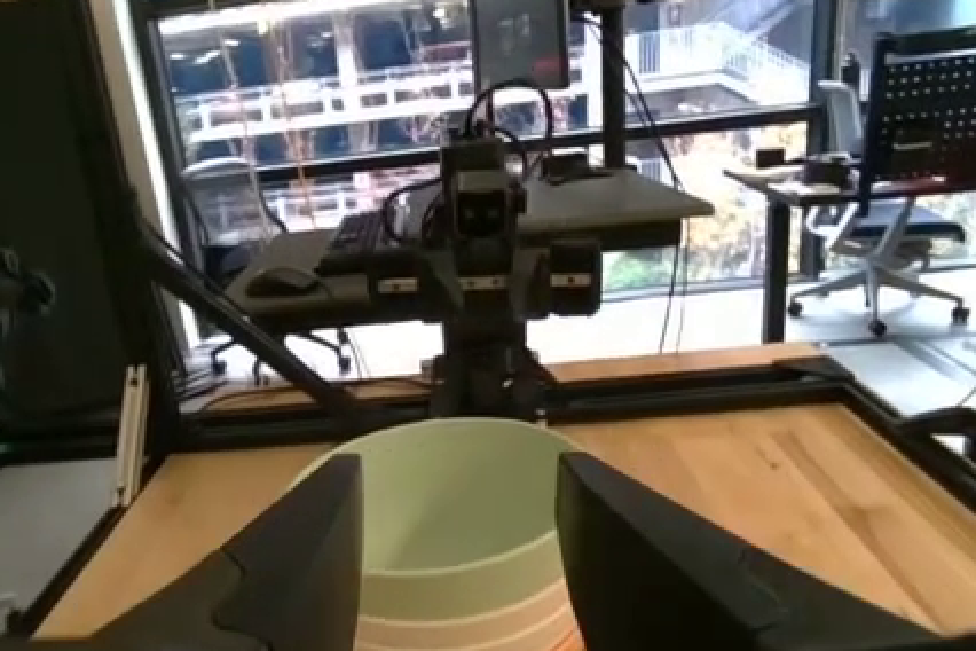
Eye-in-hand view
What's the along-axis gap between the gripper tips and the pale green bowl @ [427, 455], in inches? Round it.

11 in along the approach axis.

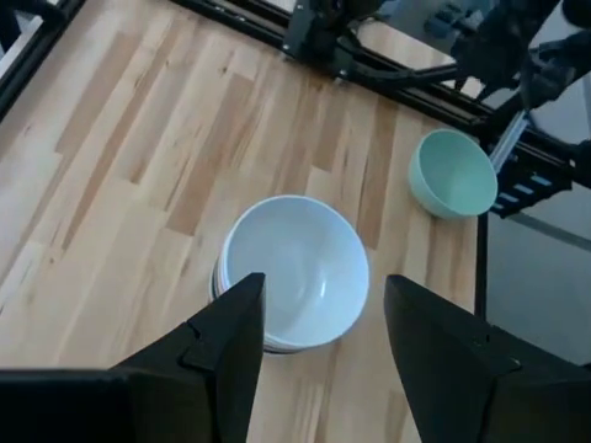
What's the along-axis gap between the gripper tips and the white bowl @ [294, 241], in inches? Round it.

12 in along the approach axis.

